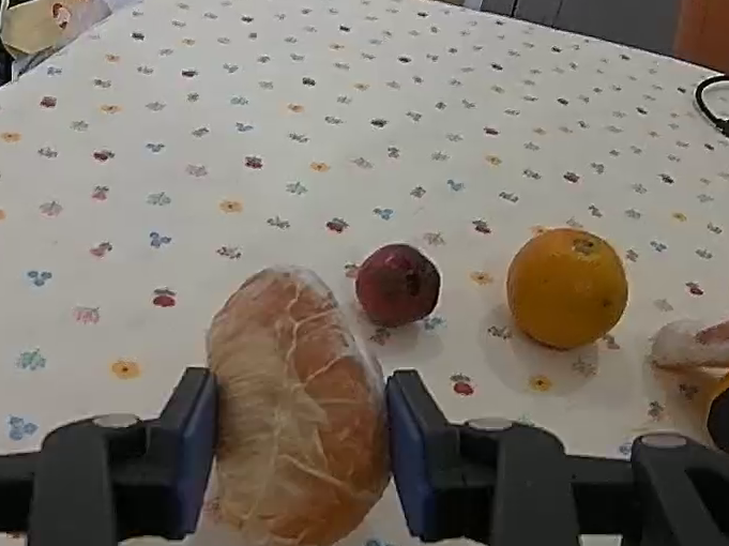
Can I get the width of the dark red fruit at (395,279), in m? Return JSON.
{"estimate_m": 0.024}

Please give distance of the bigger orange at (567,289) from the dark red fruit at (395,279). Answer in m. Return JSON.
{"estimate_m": 0.052}

